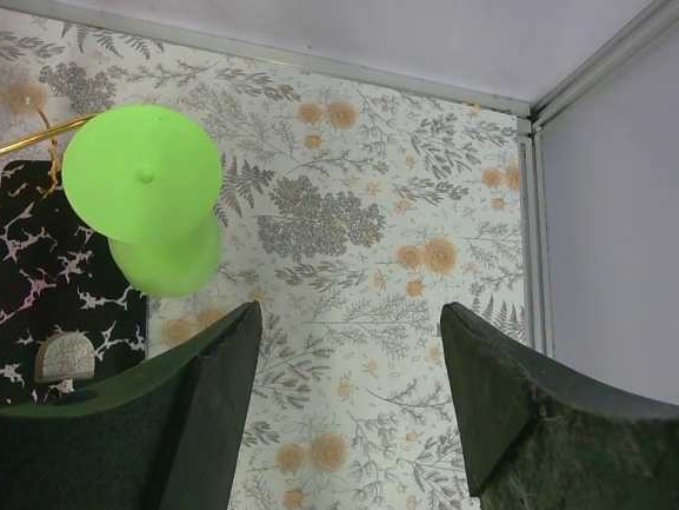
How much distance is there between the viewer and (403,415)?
519 millimetres

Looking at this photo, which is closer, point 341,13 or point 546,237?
point 341,13

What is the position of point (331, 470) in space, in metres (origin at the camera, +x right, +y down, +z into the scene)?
(-0.009, 0.228, 0.489)

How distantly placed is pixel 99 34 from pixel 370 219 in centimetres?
39.2

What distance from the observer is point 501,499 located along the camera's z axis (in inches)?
3.52

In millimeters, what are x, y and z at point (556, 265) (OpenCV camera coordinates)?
(305, 15, 638)

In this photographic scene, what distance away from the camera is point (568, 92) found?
0.626m

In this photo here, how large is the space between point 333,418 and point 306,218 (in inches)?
9.01

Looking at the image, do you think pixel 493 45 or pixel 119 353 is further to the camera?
pixel 493 45

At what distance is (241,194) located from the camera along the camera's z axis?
54.0cm

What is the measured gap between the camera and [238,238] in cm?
52.7

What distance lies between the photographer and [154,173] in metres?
0.239

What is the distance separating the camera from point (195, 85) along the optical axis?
56.1 centimetres

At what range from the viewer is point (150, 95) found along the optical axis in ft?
1.789

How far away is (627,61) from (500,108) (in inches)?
6.68

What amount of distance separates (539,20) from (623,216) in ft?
0.830

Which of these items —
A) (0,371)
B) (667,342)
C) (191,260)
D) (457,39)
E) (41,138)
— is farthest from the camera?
(457,39)

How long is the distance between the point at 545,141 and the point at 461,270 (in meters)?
0.269

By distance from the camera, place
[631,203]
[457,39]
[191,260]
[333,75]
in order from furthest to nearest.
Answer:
[333,75], [457,39], [631,203], [191,260]

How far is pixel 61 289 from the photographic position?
0.459 metres

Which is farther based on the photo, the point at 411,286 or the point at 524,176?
the point at 524,176

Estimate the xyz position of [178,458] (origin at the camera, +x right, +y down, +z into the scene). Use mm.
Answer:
(-28, 35, 81)

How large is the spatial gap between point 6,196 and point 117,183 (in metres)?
0.325
